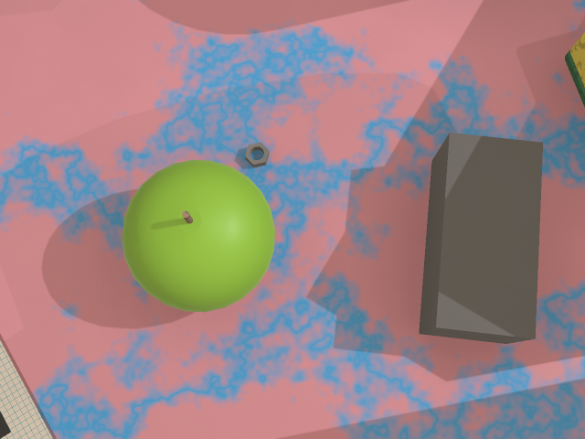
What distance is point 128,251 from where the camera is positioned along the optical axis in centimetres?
27.3

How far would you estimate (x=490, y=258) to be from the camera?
0.276 metres

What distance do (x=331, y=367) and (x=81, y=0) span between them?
8.21 inches

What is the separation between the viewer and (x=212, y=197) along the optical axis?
10.43 inches

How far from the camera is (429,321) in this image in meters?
0.286

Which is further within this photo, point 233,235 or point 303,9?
point 303,9

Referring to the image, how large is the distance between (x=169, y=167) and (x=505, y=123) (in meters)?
0.156

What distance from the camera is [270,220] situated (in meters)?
0.281

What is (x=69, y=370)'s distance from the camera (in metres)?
0.305

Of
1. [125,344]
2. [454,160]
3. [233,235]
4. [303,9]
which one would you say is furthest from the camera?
[303,9]

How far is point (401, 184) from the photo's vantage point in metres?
0.322

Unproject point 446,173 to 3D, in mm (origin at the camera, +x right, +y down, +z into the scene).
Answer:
(61, -18, 284)

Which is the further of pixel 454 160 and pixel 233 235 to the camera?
pixel 454 160

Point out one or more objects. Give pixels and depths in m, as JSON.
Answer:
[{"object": "nut", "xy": [254, 148], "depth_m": 0.323}]

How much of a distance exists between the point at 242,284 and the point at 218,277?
12 millimetres

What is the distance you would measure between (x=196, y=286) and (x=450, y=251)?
98mm

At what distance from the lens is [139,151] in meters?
0.326

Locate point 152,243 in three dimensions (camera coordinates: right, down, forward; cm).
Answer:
(-5.2, 0.9, 26.3)
